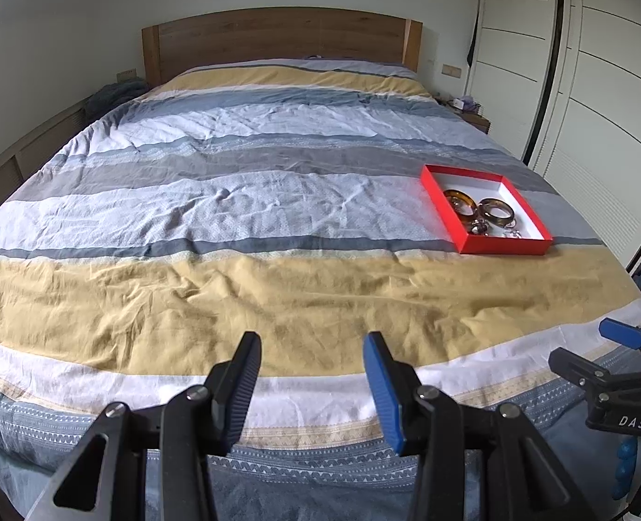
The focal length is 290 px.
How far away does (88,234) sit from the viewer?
357mm

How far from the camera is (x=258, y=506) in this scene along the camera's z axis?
139 mm

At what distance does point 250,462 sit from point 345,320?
16.6cm

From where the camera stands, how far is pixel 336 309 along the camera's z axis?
29.7 cm

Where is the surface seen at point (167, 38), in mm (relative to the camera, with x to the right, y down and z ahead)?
(-976, -1451, 1228)

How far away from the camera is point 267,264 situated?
1.122ft

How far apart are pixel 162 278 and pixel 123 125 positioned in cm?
95.0

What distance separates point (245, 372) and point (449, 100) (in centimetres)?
237.1

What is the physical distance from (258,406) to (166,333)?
0.124 meters

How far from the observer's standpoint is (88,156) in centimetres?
60.1

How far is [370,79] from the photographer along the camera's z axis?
1304 millimetres

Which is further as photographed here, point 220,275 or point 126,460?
point 220,275

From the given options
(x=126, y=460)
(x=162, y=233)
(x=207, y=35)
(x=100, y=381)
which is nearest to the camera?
(x=126, y=460)

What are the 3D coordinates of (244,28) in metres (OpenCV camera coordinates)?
(-0.460, -1.452, 1.294)

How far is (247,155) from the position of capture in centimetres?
56.2

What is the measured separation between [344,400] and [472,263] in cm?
27.0

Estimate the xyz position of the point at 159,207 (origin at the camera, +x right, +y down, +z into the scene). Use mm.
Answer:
(-265, -87, 411)

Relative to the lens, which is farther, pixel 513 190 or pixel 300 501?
pixel 513 190

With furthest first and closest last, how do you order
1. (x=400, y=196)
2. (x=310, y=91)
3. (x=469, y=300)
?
(x=310, y=91)
(x=400, y=196)
(x=469, y=300)

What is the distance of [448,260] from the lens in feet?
1.221

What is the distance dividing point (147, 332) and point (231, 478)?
0.581 feet

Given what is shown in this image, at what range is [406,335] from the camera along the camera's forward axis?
0.283 m

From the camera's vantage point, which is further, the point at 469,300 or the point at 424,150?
the point at 424,150
